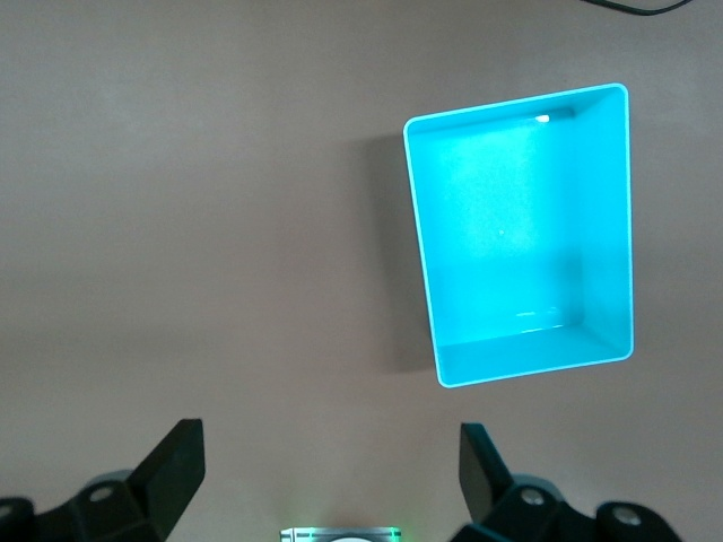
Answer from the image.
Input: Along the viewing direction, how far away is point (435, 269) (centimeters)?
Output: 60.2 centimetres
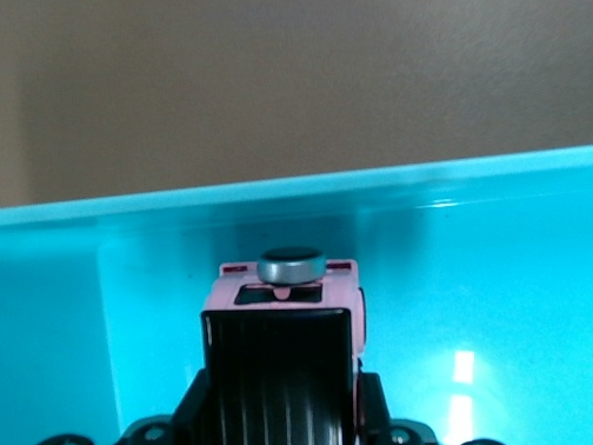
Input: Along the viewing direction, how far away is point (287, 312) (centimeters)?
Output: 13.3 centimetres
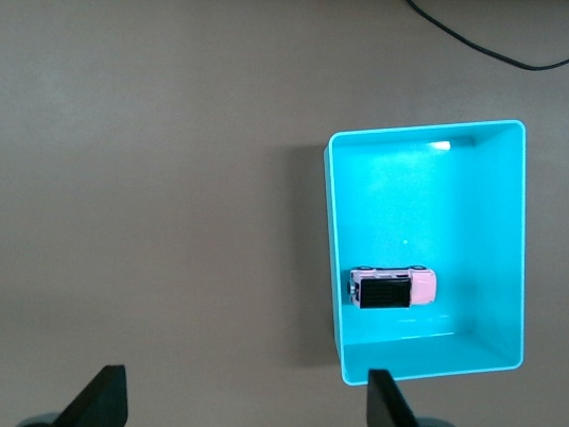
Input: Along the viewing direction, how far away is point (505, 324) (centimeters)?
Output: 52.6 centimetres
